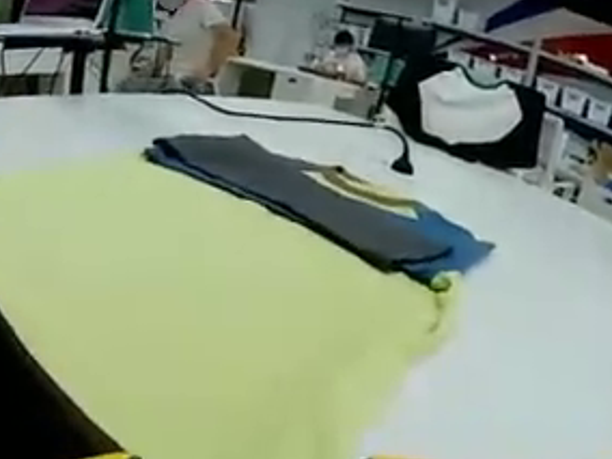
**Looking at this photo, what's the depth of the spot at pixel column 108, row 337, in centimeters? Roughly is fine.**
18cm

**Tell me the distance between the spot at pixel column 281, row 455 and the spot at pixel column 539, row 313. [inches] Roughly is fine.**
10in

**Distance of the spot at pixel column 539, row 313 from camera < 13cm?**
no

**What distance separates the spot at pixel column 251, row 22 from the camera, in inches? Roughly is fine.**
241in

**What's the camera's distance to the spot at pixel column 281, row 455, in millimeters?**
149mm

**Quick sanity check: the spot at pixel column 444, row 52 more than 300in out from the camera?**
no

